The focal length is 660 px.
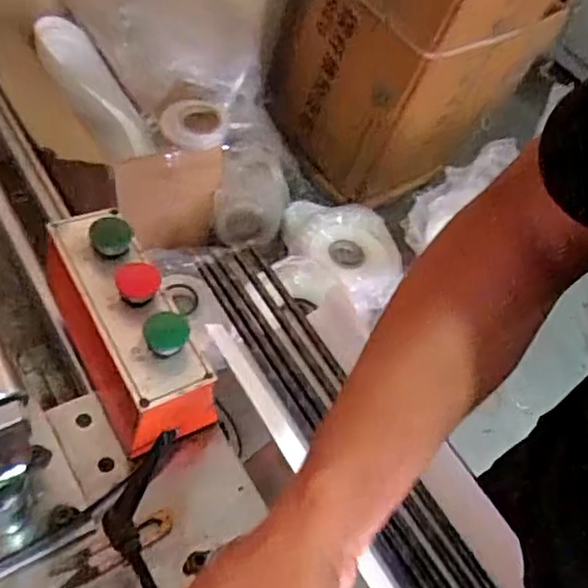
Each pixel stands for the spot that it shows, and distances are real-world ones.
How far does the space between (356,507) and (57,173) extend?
1223 millimetres

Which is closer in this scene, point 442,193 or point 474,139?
point 442,193

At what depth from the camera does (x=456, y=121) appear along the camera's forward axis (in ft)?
6.90

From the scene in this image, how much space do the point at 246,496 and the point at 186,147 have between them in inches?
43.90

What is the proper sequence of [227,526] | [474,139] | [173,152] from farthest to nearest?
[474,139] > [173,152] > [227,526]

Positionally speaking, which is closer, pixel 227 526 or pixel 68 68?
pixel 227 526

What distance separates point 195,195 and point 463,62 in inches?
33.17

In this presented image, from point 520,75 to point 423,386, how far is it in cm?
218.8

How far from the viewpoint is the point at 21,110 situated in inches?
59.66

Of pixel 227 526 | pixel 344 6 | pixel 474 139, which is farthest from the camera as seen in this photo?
pixel 474 139

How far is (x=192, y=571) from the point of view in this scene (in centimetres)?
54.7

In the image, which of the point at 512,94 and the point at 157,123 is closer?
the point at 157,123

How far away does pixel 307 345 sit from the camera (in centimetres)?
72.5

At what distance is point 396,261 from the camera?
1697 mm

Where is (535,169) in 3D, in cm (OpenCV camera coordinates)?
(14.1, -7.3, 38.1)

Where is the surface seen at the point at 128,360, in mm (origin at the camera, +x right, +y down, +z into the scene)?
(-141, 56, 566)

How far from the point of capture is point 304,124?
6.109 ft

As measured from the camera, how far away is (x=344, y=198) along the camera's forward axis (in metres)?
2.10

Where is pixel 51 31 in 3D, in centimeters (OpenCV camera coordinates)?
(-56.4, -61.1, 157.1)

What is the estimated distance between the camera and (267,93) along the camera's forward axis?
1.95 metres

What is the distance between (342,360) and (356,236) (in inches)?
38.28

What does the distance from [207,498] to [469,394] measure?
30.5cm

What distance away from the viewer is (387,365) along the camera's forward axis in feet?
1.21
